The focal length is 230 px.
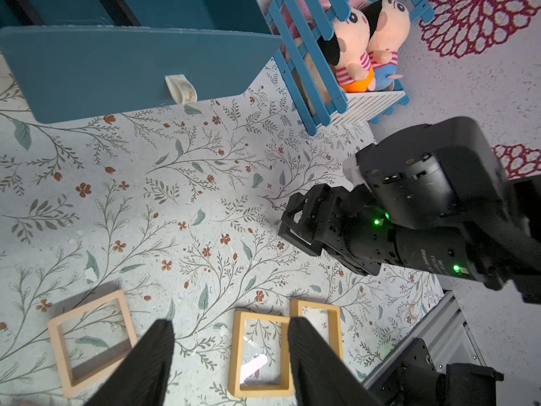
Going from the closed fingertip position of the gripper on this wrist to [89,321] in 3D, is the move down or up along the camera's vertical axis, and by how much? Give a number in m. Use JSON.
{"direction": "down", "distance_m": 0.070}

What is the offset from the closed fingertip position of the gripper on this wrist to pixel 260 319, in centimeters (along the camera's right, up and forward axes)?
(-0.2, -10.0, 22.0)

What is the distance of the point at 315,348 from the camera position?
76mm

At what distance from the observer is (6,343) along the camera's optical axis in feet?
0.586

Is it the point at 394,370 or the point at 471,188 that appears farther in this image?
the point at 394,370

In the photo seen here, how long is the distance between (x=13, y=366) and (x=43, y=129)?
0.782 feet

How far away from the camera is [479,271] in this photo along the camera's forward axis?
7.72 inches

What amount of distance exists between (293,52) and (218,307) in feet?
1.657

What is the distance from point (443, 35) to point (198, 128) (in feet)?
2.157

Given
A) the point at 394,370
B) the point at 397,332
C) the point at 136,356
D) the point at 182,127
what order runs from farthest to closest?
the point at 397,332 > the point at 394,370 > the point at 182,127 > the point at 136,356

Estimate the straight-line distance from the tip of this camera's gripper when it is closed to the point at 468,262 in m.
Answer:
0.189

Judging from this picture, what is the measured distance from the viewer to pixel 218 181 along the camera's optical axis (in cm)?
35.5

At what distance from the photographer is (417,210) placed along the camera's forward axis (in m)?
0.194

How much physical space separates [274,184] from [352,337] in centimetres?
28.6

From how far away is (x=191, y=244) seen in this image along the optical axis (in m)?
0.303

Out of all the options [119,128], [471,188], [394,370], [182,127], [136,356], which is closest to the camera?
[136,356]

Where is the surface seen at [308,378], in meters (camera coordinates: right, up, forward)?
(0.012, -0.054, 0.079)

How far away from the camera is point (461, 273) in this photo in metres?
0.201

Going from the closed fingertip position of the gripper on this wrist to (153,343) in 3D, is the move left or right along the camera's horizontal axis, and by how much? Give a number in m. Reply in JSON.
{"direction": "left", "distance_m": 0.025}

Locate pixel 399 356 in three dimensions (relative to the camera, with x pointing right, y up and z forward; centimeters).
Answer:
(24.2, -27.4, 47.8)

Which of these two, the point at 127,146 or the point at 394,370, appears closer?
the point at 127,146

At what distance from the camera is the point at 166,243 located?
0.285m

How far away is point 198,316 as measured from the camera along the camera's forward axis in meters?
0.284

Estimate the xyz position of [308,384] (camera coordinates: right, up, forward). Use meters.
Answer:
(0.012, -0.057, 0.079)

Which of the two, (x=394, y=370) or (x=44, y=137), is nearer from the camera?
(x=44, y=137)

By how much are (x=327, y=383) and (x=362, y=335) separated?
441mm

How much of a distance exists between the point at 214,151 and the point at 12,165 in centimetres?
25.0
